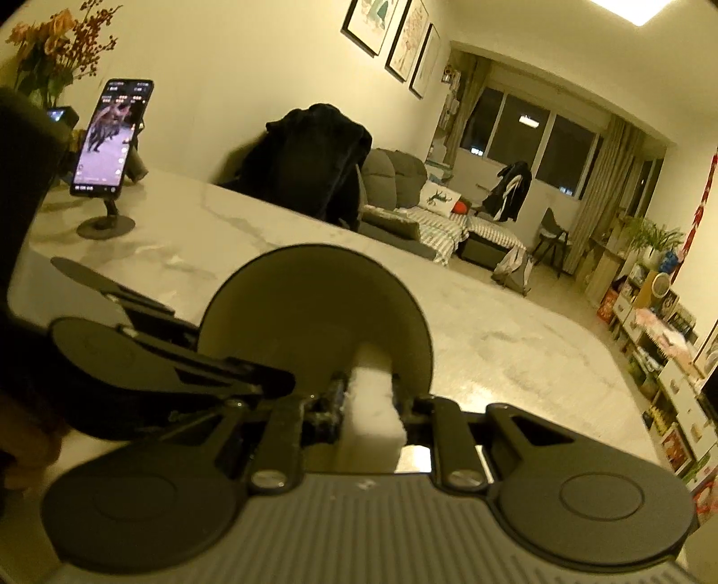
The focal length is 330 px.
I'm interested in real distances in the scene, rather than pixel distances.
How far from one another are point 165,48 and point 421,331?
1107mm

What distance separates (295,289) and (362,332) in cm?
3.4

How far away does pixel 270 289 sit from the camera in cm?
13.8

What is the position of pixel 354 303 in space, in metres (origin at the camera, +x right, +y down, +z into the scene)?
(-0.006, 0.001, 0.141)

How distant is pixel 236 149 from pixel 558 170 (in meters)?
4.217

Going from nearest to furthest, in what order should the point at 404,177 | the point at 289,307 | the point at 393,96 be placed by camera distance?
the point at 289,307
the point at 393,96
the point at 404,177

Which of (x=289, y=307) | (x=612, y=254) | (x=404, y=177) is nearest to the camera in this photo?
(x=289, y=307)

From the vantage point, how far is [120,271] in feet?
0.957

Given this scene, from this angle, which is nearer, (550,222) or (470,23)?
(470,23)

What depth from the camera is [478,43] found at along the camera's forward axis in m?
2.630

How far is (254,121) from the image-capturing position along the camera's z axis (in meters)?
1.187

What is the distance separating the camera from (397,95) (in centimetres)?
228.8

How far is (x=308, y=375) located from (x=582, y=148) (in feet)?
16.336

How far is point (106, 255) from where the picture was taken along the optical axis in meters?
0.306

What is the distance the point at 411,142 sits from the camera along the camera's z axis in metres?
3.058

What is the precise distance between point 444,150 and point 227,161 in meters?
3.524

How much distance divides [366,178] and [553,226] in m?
2.919

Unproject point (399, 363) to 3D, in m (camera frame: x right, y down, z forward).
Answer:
(0.012, 0.026, 0.138)

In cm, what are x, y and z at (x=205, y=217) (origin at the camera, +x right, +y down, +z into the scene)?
(-26.6, -13.4, 48.2)

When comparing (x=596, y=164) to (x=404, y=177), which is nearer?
(x=404, y=177)

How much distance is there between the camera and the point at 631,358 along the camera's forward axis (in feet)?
7.143

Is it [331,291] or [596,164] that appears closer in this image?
[331,291]

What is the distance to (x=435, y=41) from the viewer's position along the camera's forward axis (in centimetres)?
235.7
